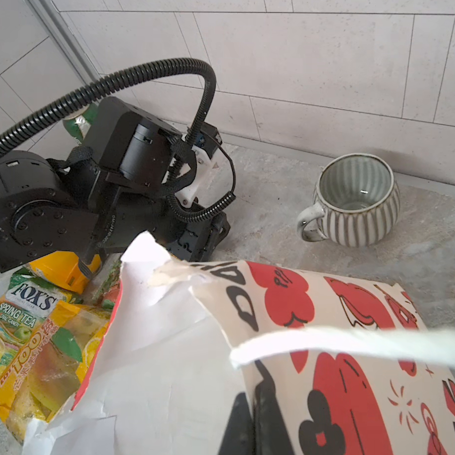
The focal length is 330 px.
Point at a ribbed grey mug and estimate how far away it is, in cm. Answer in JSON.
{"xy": [352, 214], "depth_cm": 36.5}
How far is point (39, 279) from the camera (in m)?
0.490
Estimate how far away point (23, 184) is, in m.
0.245
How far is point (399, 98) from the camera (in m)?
0.413
